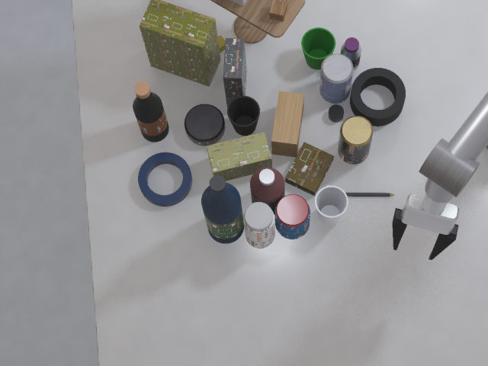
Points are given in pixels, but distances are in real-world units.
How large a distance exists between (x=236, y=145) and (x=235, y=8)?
0.911ft

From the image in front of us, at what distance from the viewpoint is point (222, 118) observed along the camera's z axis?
242.0 centimetres

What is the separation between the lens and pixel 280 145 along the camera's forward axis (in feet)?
7.760

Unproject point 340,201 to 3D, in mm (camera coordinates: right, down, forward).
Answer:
(196, 38, 2344)

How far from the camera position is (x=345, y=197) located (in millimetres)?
2301

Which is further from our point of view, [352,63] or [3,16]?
[3,16]

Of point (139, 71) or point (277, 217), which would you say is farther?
point (139, 71)

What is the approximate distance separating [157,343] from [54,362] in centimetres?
94.4

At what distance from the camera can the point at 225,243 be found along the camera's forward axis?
93.48 inches

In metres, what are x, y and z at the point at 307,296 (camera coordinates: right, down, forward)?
(0.129, 0.231, 2.337)

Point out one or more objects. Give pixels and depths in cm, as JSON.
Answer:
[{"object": "box", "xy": [309, 168], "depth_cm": 239.0}, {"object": "bottle", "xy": [352, 51], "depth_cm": 239.3}]

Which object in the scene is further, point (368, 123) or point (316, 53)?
point (316, 53)

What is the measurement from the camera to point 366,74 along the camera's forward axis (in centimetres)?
242.4

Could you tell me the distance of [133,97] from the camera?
2479mm

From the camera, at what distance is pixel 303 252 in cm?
236.4

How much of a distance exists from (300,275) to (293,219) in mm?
138

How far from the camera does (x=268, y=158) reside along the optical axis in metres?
2.349

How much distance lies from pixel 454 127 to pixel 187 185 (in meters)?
0.576
